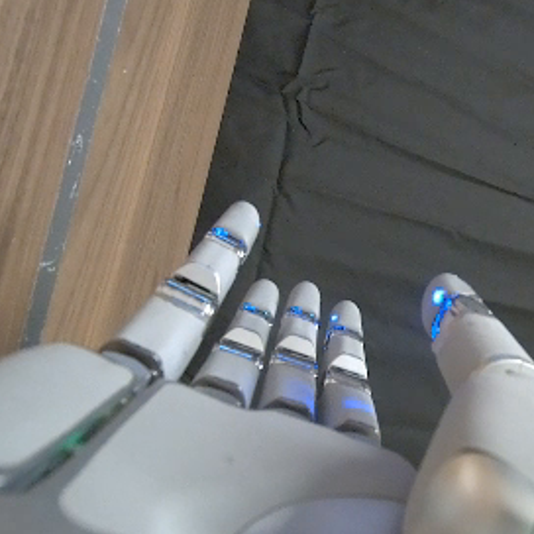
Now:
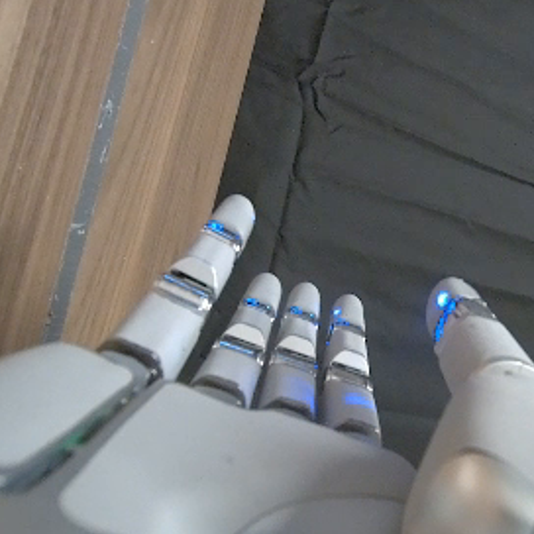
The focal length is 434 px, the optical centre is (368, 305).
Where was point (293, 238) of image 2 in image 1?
[278, 252]
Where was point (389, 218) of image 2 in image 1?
[375, 231]
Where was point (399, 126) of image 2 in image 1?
[384, 139]
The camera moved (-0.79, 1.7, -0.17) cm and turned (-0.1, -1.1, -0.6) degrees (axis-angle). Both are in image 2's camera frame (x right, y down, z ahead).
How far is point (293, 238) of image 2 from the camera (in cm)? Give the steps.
Same point in image 1: (278, 252)
Lens distortion: small, but non-square pixels can throw off triangulation
Estimated depth ≈ 59.6 cm
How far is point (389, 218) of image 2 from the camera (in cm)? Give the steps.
Same point in image 1: (375, 231)
Lens distortion: small, but non-square pixels can throw off triangulation
Estimated depth ≈ 63.9 cm
